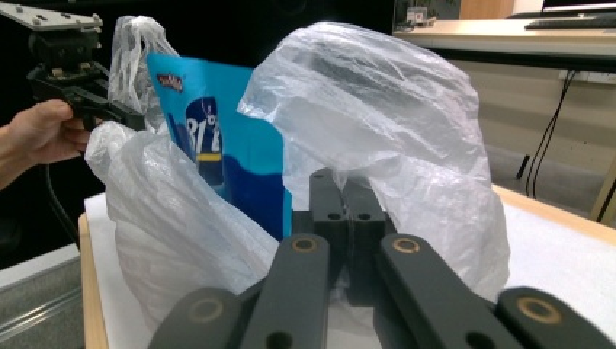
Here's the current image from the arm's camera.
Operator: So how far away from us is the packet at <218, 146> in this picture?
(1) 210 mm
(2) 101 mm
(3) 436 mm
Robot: 1
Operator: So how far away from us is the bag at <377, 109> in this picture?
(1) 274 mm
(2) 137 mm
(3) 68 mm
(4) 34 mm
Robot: 2
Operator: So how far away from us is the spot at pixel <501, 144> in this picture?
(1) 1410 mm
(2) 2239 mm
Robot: 1
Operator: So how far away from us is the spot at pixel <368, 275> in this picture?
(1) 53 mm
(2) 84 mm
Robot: 2
